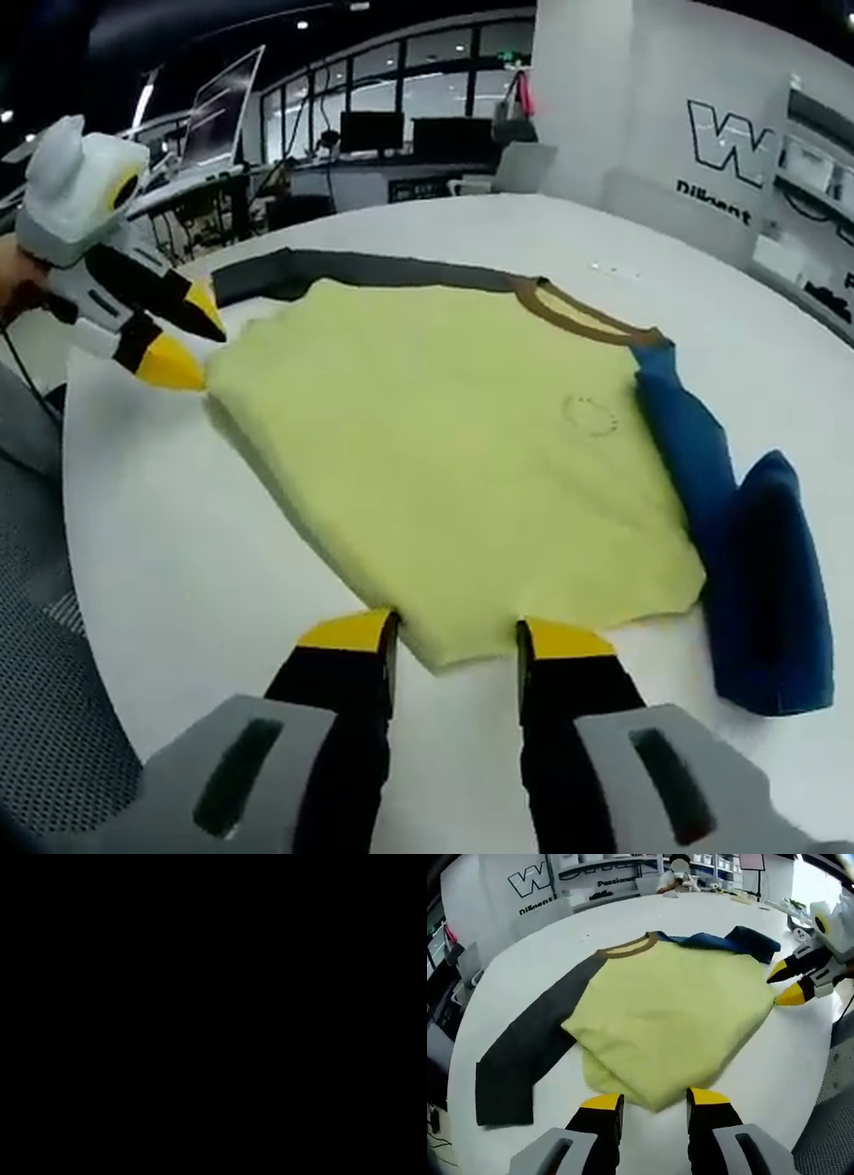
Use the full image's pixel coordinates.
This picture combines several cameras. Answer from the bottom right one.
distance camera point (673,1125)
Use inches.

4.3

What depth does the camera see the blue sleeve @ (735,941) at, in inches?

10.7

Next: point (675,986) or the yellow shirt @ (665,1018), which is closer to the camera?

yellow shirt @ (665,1018)

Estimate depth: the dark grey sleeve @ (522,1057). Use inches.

6.5

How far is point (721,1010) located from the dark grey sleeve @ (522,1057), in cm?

25.1

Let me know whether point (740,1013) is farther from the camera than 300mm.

No

